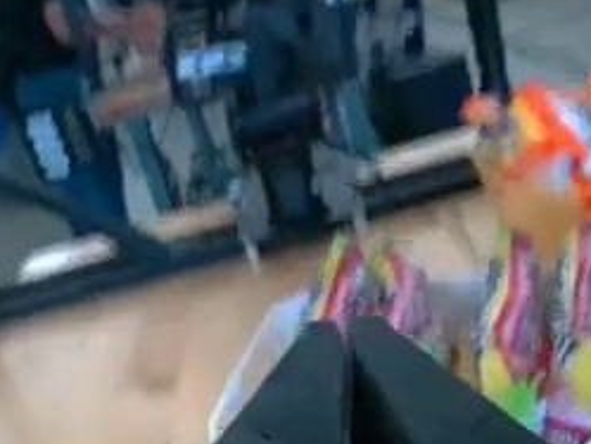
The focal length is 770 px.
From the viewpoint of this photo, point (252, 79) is 53 cm away.
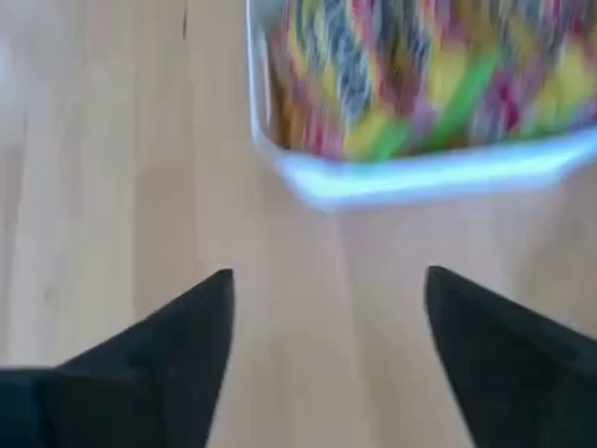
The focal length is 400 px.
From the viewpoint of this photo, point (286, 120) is 24 cm away.
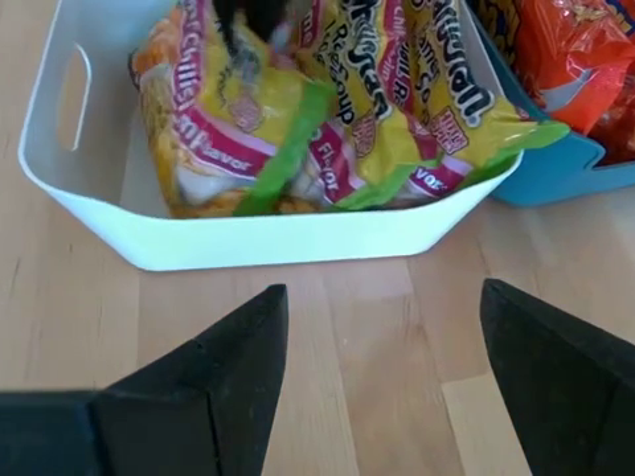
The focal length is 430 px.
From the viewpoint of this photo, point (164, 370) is 7 cm away.
